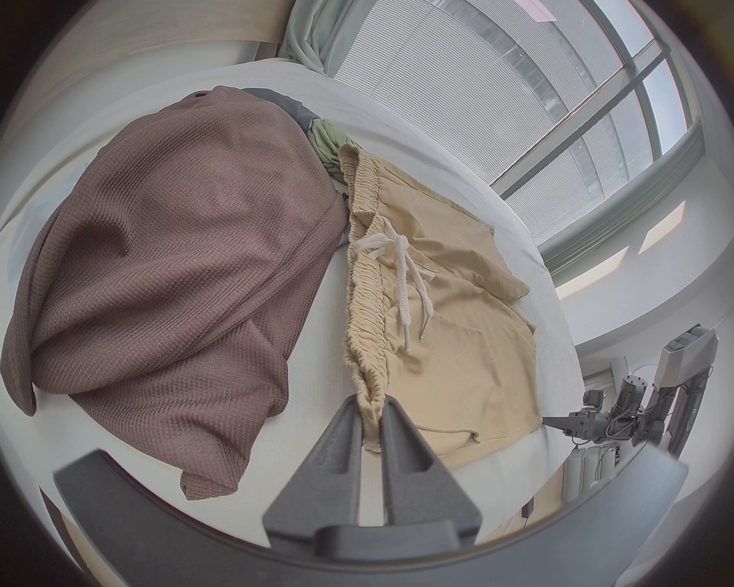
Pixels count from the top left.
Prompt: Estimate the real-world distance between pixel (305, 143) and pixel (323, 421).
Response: The estimated distance from pixel (323, 421) to pixel (305, 143) is 28.2 centimetres.

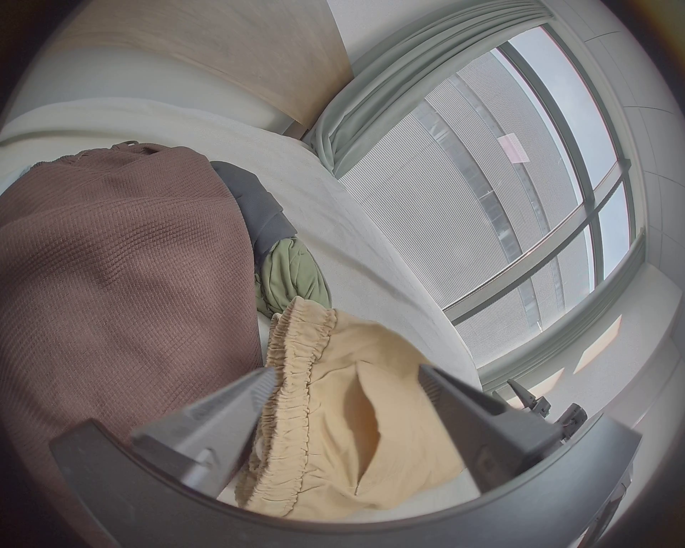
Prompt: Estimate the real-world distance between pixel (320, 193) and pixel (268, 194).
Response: The estimated distance from pixel (268, 194) to pixel (320, 193) is 37.0 centimetres.

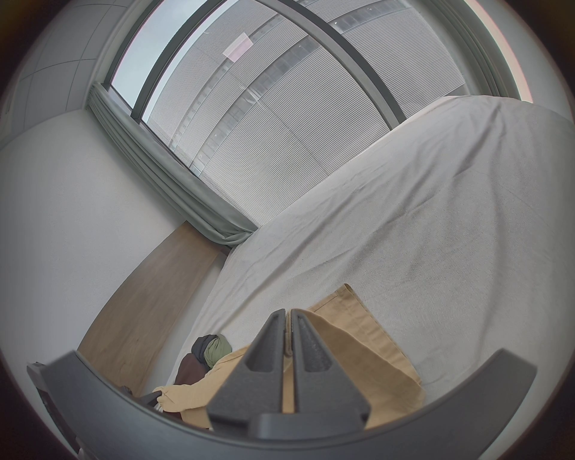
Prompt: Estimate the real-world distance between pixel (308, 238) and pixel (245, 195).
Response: The estimated distance from pixel (245, 195) to pixel (308, 238) is 83.8 centimetres.

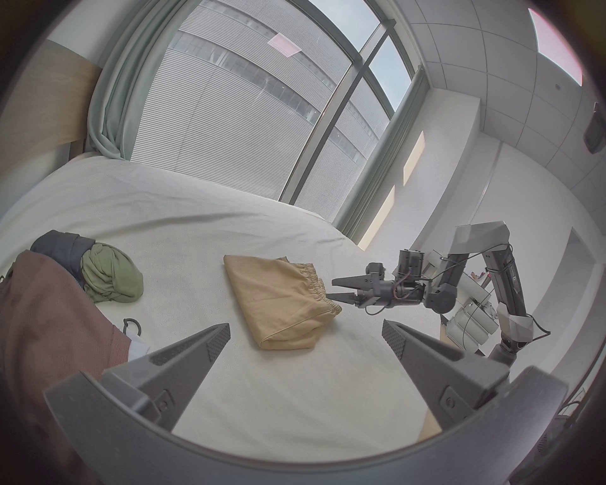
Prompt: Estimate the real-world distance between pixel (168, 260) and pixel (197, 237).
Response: The estimated distance from pixel (197, 237) to pixel (168, 260) is 12.9 centimetres.

